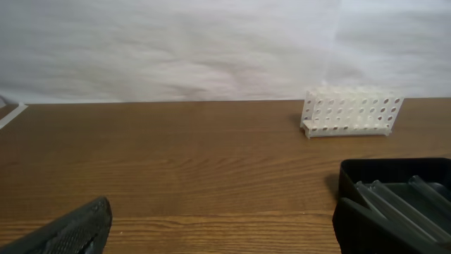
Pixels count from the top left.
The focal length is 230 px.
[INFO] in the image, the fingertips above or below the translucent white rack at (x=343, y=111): Below
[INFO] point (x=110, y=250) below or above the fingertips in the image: Below
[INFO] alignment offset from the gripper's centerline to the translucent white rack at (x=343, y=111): Right: 23.2 cm; down: 9.6 cm
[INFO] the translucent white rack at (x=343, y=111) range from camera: 44.9 cm
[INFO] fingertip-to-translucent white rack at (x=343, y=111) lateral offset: Right: 23.2 cm
